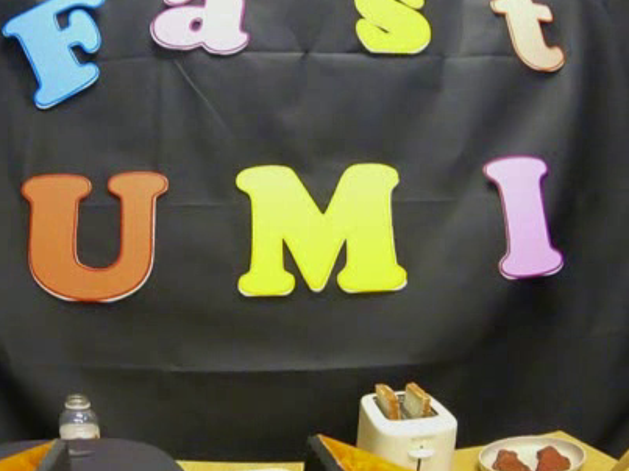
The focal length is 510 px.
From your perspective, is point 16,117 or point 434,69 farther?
point 434,69

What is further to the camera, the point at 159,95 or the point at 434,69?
the point at 434,69

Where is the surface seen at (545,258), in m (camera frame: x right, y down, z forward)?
(0.519, 0.056, 1.025)

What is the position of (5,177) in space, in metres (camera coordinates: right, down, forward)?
(-0.657, -0.146, 0.914)

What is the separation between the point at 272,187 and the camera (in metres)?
1.02

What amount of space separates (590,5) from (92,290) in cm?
156.8

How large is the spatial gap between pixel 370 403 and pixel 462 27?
99.3 cm

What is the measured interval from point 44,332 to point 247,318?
0.42 meters

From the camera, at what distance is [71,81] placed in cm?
96.8

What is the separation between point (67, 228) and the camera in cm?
92.7

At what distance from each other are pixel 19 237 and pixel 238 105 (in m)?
0.57

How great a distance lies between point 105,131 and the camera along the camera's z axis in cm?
97.5

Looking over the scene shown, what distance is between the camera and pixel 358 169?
105.5cm

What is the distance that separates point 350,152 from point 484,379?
631mm

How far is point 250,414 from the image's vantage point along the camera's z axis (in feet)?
3.10

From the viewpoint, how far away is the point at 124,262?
0.94 m

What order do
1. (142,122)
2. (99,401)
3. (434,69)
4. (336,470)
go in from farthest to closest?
1. (434,69)
2. (142,122)
3. (99,401)
4. (336,470)

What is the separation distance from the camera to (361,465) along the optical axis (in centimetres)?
12.5

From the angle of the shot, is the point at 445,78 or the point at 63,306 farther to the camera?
the point at 445,78

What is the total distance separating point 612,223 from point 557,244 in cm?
18.4

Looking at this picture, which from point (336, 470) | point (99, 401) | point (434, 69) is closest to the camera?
point (336, 470)

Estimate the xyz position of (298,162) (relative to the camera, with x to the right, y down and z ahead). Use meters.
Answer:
(-0.030, -0.173, 1.040)

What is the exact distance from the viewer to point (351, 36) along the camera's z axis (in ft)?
3.54
